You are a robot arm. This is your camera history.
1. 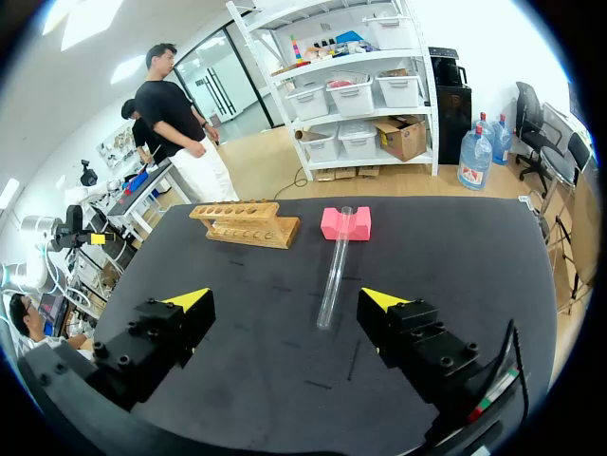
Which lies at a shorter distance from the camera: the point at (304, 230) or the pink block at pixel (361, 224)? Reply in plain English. The pink block at pixel (361, 224) is closer.
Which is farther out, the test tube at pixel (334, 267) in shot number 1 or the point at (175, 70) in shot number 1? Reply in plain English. the point at (175, 70) in shot number 1
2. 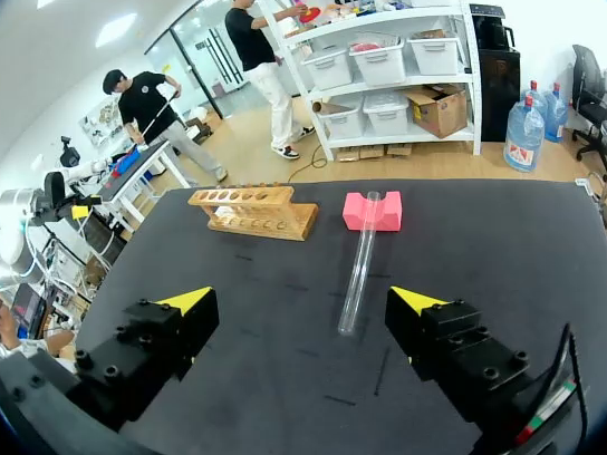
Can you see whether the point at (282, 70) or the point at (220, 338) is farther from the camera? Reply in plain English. The point at (282, 70) lies farther out.
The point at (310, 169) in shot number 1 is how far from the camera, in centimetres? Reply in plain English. It's about 176.2 centimeters away.
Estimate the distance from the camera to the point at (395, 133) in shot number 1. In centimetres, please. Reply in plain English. 119.0 centimeters.
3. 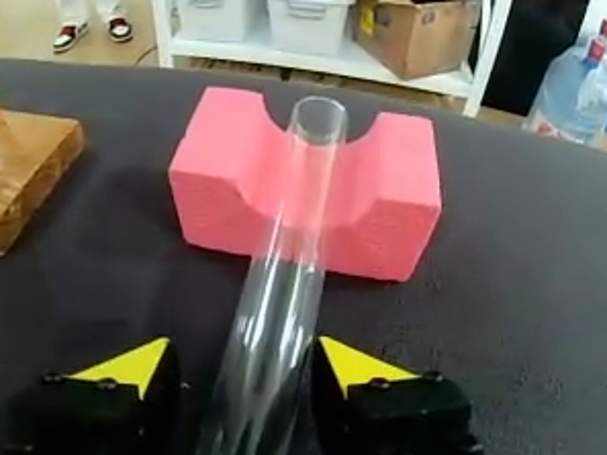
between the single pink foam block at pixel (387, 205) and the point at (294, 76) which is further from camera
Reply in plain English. The point at (294, 76), by depth.
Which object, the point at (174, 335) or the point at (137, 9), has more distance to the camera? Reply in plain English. The farther one is the point at (137, 9).
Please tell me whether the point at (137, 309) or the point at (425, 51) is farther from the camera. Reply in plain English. The point at (425, 51), it's more distant.
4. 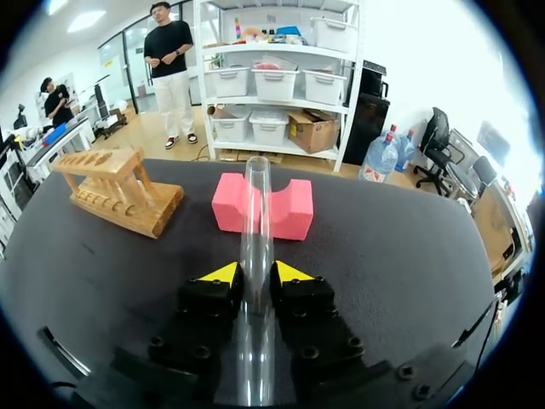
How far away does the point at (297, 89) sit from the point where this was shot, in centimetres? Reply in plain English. Approximately 126.4 centimeters.
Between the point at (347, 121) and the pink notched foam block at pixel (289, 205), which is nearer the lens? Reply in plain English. That's the pink notched foam block at pixel (289, 205).
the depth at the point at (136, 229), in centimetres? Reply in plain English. The depth is 15.8 centimeters.
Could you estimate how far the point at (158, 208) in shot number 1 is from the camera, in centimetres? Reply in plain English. The camera is 295.4 centimeters from the point at (158, 208) in shot number 1.
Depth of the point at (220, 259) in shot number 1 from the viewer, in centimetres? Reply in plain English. Around 41.3 centimeters.
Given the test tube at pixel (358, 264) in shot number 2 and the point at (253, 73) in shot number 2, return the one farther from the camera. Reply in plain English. That would be the point at (253, 73) in shot number 2.
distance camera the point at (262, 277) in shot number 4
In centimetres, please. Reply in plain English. Approximately 10.0 centimeters.
